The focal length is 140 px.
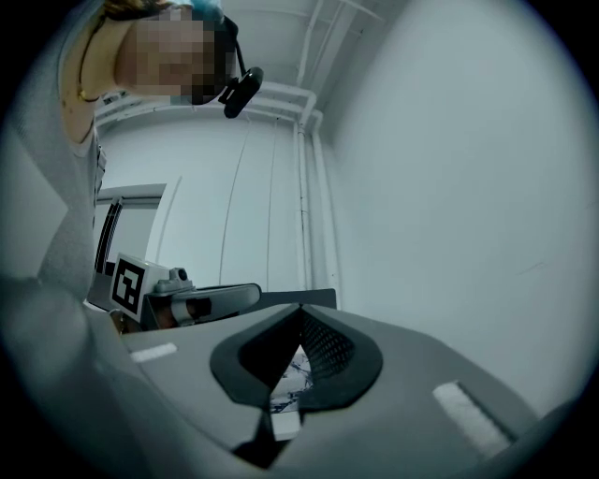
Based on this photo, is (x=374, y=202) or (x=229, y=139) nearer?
(x=374, y=202)

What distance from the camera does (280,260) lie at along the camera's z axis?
0.93 m

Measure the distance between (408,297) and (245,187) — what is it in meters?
1.29

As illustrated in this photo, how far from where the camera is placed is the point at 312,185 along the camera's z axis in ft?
3.92

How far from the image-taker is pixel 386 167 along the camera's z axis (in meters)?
0.79

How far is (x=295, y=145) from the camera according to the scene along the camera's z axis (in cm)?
124.7

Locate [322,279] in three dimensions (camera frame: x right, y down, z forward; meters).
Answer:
(0.139, 0.300, 0.960)

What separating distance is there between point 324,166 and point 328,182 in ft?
0.50

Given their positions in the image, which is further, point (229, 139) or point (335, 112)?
point (335, 112)

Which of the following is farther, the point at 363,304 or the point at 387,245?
the point at 363,304

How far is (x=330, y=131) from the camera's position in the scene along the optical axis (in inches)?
61.58

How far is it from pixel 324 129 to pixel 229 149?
1242 mm

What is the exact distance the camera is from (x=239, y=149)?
3.684 feet

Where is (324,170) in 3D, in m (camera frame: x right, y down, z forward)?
(0.196, -0.593, 1.198)

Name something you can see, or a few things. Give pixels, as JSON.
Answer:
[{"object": "mat", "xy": [292, 370]}]

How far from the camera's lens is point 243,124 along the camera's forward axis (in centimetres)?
124.9

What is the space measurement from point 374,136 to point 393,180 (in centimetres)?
42.6

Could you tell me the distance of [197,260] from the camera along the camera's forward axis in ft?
2.54
